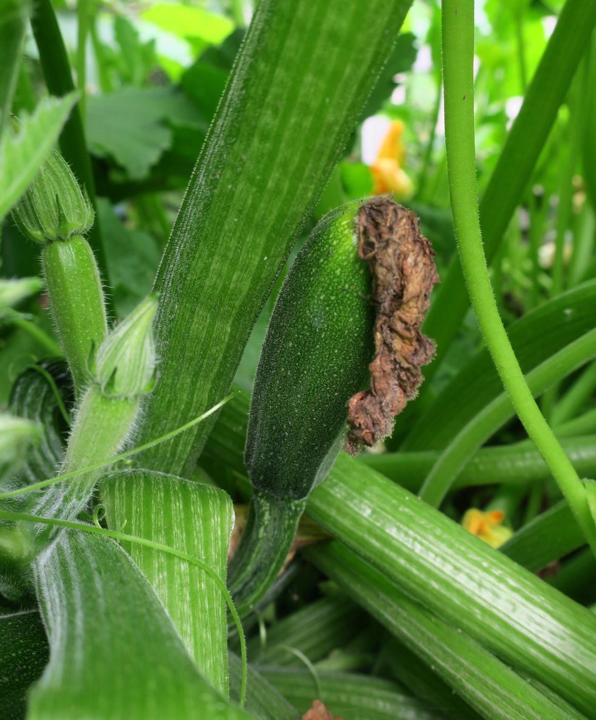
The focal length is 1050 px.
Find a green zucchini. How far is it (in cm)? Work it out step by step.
Location: (324, 371)
Endpoints: (241, 610), (388, 201)
Span in the image = √((388 − 241)² + (610 − 201)²) = 435 px
Real span ≈ 14.8 cm
Depth = focal length × real span / span in the image = 1050 × 14.8 / 435 = 35.7 cm
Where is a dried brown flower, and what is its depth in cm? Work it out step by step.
Location: (394, 316)
Endpoints: (381, 439), (400, 206)
Span in the image = √((400 − 381)² + (439 − 206)²) = 234 px
Real span ≈ 7.5 cm
Depth = focal length × real span / span in the image = 1050 × 7.5 / 234 = 33.7 cm
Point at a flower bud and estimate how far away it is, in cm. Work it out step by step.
Location: (128, 354)
Endpoints: (113, 394), (150, 295)
Span in the image = √((150 − 113)² + (394 − 295)²) = 106 px
Real span ≈ 3.2 cm
Depth = focal length × real span / span in the image = 1050 × 3.2 / 106 = 31.7 cm
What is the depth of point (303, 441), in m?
0.376
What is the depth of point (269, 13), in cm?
32.1
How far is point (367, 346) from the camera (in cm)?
34.8
